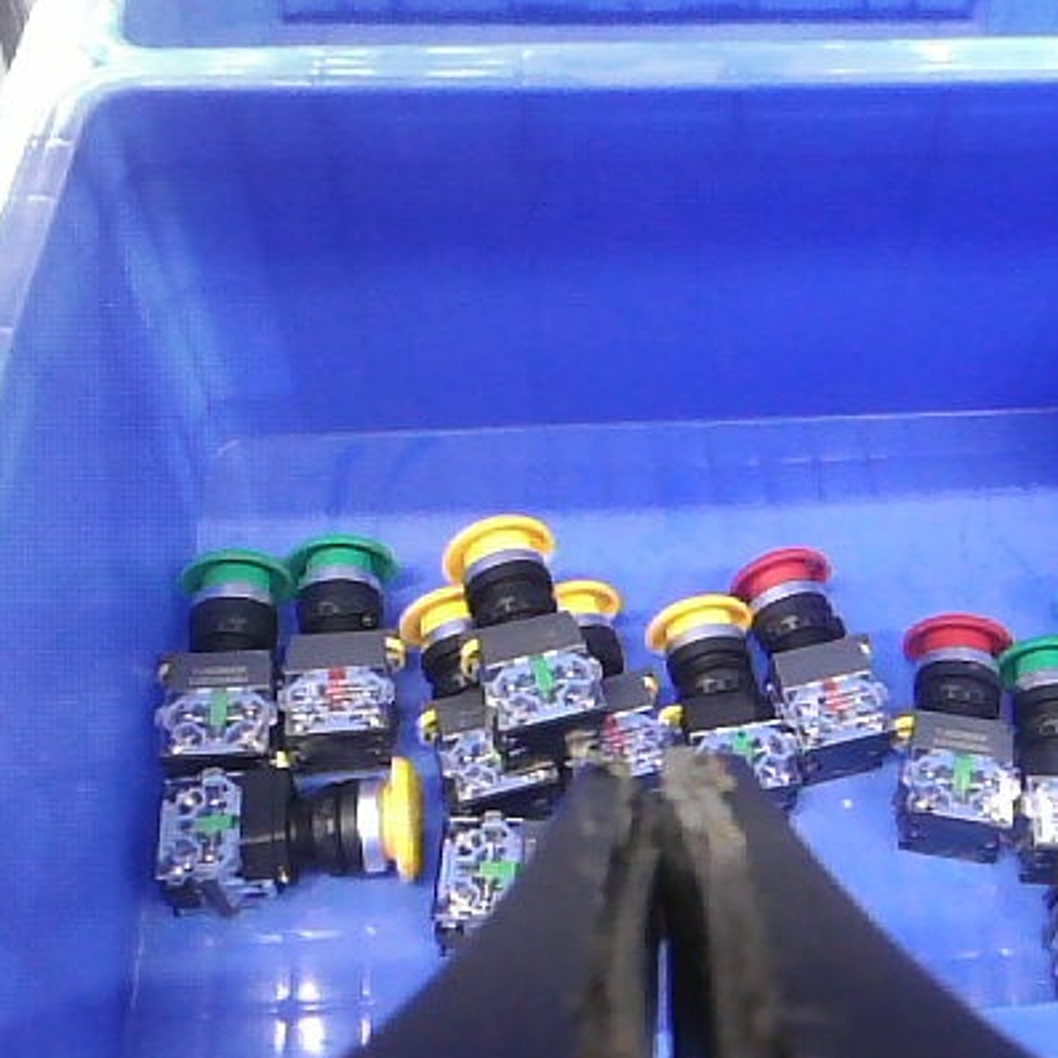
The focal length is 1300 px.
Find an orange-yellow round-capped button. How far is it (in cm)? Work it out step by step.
Pixel: (497, 534)
Endpoints: (442, 559), (547, 528)
Size in pixels = sqrt((547 - 442)**2 + (559 - 528)**2) = 109 px
Real size ~ 3.6 cm
Distance from the camera = focal length * real size / size in pixels = 1300 * 3.6 / 109 = 42.9 cm
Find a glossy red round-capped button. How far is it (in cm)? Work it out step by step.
Pixel: (958, 627)
Endpoints: (903, 638), (1007, 632)
Size in pixels = sqrt((1007 - 903)**2 + (638 - 632)**2) = 104 px
Real size ~ 3.5 cm
Distance from the camera = focal length * real size / size in pixels = 1300 * 3.5 / 104 = 43.8 cm
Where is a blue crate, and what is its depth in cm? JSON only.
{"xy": [982, 334], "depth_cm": 51.8}
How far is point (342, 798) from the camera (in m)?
0.398
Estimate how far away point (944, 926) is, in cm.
41.3
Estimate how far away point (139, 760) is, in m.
0.403
